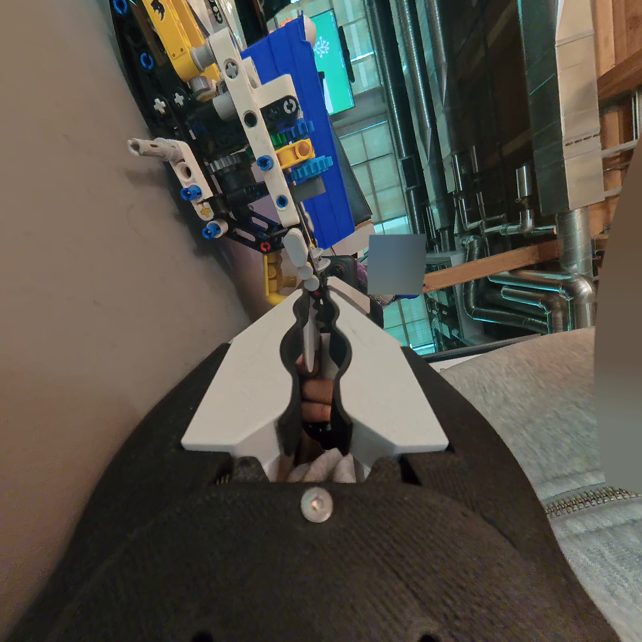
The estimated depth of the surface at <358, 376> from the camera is 3.3 inches.
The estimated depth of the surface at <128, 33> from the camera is 4.1 inches.
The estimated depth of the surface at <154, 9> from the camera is 3.9 inches.
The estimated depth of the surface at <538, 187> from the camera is 92.1 inches.
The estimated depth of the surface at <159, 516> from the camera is 1.9 inches.
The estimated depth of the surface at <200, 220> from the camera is 5.6 inches.
